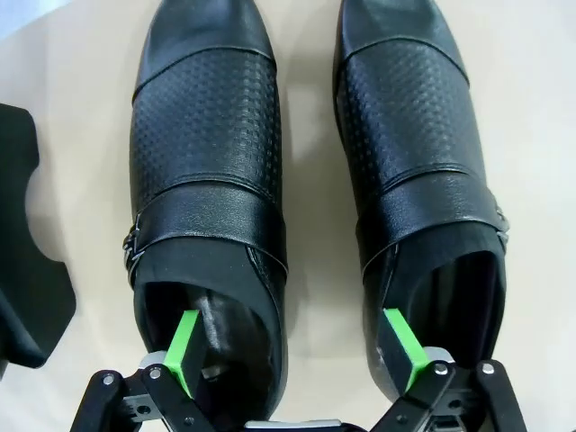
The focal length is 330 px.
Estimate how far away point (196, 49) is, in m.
0.146
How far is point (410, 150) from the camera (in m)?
0.136
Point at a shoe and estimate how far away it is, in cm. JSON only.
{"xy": [204, 247], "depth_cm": 11.7}
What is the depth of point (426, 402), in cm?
7.6
